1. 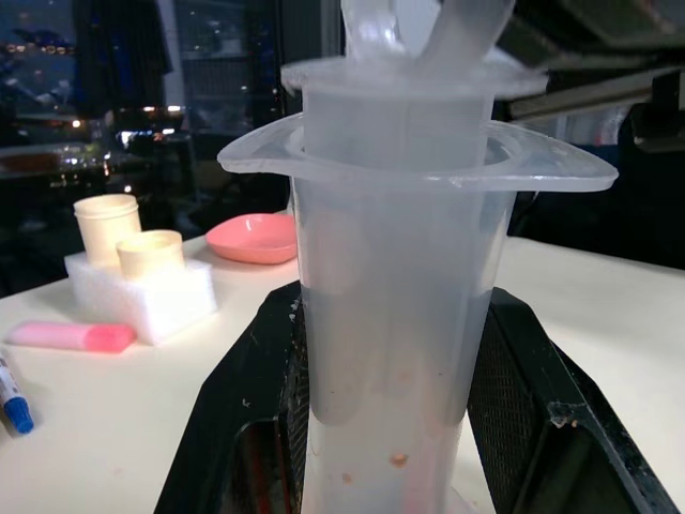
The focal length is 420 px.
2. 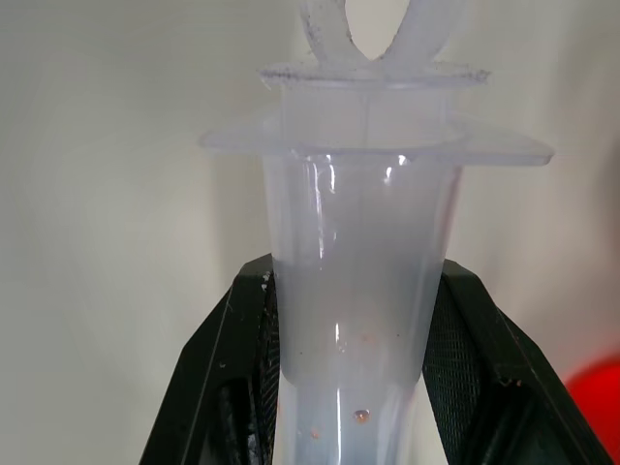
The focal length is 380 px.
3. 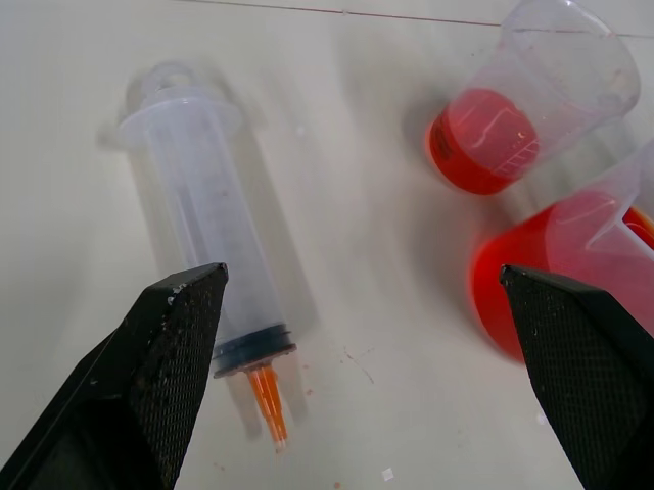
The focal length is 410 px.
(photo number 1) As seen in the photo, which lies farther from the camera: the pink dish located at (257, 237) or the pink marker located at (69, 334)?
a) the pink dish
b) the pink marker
a

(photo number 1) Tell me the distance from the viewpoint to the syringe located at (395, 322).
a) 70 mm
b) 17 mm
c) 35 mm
a

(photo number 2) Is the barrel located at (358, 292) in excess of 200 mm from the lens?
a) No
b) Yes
a

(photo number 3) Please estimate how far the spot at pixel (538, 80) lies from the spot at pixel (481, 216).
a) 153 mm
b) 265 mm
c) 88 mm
c

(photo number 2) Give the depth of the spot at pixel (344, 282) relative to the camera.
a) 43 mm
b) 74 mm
b

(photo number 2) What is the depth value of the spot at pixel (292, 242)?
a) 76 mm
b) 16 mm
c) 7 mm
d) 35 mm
a

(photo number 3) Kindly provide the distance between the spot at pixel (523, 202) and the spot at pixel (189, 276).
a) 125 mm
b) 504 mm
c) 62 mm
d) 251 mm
d

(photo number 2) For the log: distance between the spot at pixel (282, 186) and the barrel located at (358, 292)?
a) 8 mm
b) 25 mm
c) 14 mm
b

